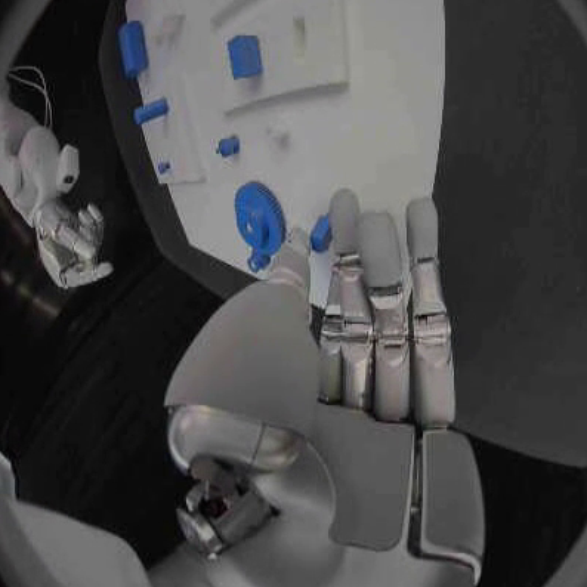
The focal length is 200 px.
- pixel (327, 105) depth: 0.100 m
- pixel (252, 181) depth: 0.170 m
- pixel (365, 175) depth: 0.113 m
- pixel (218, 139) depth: 0.166 m
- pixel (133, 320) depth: 0.828 m
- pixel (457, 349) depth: 0.138 m
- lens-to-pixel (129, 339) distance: 0.755 m
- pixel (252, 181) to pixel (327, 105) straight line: 0.090 m
